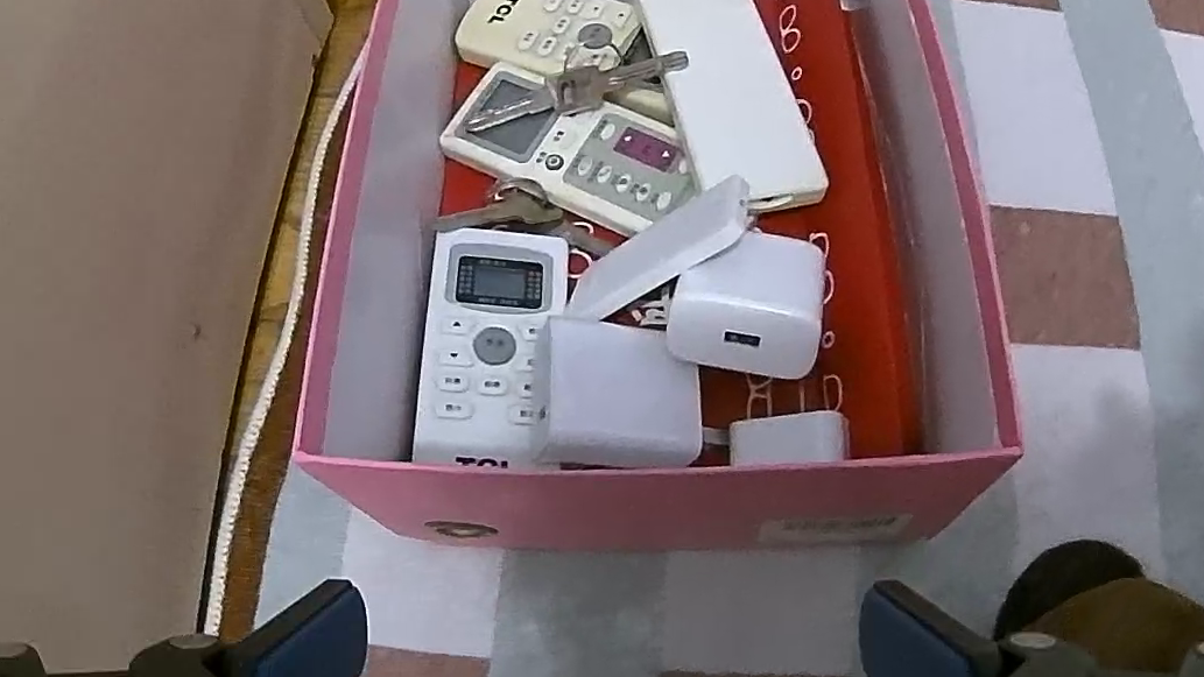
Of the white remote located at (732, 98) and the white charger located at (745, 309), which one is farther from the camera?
white remote
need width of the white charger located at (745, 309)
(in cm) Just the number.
5
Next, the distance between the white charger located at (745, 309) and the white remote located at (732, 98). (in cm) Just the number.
11
